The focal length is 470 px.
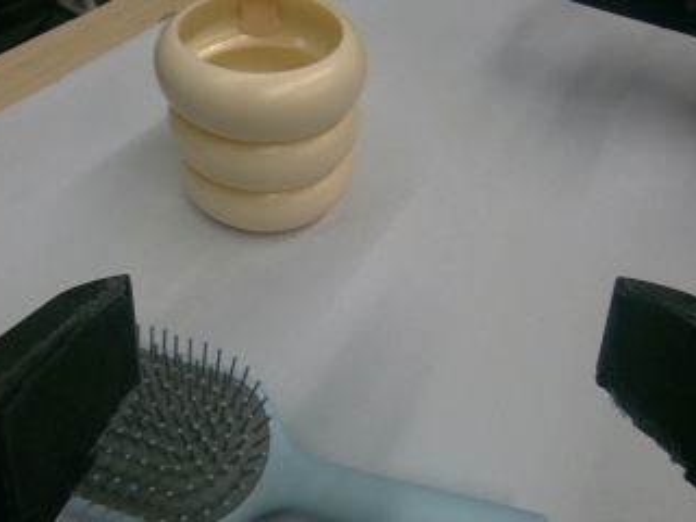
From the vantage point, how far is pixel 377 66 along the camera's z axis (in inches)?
15.45

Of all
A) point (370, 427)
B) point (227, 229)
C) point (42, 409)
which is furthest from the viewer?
point (227, 229)

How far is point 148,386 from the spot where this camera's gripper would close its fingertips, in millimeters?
123

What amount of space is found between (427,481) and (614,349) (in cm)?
14.5

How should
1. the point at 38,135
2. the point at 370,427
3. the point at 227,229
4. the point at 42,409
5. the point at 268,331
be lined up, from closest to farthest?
the point at 42,409 < the point at 370,427 < the point at 268,331 < the point at 227,229 < the point at 38,135

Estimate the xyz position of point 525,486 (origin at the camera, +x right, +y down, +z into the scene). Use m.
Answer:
(0.078, 0.099, 0.211)

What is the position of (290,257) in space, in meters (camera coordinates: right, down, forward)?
(-0.033, -0.002, 0.268)

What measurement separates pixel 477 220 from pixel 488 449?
14.0cm

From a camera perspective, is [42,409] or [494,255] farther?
[494,255]

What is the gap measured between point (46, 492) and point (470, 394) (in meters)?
0.202

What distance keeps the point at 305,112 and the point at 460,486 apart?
178mm

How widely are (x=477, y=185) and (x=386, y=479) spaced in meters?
0.204

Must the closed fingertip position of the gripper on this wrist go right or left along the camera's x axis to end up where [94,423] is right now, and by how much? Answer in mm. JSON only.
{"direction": "left", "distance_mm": 43}

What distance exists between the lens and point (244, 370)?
225 millimetres

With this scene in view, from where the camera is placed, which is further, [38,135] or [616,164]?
[616,164]

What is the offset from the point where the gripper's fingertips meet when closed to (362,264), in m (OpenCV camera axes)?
(0.003, -0.006, 0.158)

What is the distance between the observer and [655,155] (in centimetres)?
36.1

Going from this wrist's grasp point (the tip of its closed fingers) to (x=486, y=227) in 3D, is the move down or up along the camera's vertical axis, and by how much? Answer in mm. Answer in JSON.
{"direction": "up", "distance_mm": 29}

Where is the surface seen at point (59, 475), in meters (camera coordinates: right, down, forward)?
(-0.040, 0.029, 0.062)

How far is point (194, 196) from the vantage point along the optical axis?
0.264 m

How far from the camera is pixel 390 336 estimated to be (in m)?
0.246

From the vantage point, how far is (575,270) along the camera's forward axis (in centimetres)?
28.7

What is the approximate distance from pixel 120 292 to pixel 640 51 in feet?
1.722

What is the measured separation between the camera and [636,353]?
0.270 ft

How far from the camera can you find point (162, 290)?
24.6cm

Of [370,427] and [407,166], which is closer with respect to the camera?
[370,427]

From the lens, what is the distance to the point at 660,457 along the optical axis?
225 millimetres
